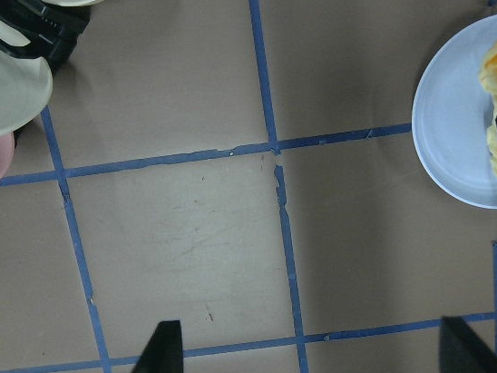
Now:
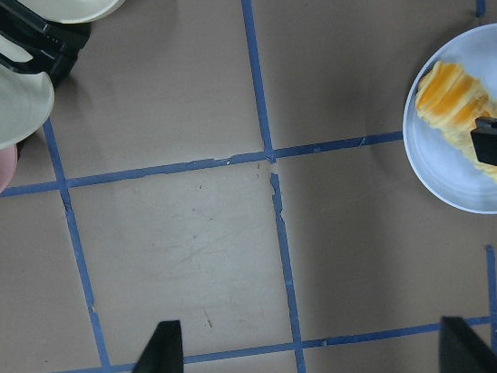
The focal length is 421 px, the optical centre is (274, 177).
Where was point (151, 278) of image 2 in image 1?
[151, 270]
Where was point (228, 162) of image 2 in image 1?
[231, 153]
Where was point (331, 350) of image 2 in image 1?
[333, 345]
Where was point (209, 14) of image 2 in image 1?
[213, 0]
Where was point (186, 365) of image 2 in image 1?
[186, 359]
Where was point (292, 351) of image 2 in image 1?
[294, 346]
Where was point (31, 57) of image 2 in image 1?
[28, 41]
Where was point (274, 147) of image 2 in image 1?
[279, 138]
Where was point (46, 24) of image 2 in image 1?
[45, 6]
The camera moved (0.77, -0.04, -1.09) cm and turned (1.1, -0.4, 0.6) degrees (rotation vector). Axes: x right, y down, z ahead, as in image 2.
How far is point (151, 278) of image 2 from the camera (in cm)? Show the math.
Same point in image 1: (151, 270)
Lens distortion: small
With the camera's turn undone = (151, 270) rotated by (-1.1, 0.4, -0.6) degrees = (155, 280)
Shift in x = 155 - 151 = 4 px, too small to triangulate
Depth by eye ≈ 50.6 cm
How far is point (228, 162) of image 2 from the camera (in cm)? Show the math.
Same point in image 1: (231, 153)
Lens distortion: small
With the camera's turn undone = (231, 153) rotated by (-1.1, 0.4, -0.6) degrees = (234, 162)
Shift in x = 234 - 228 = 6 px, too small to triangulate
Depth by eye ≈ 47.9 cm
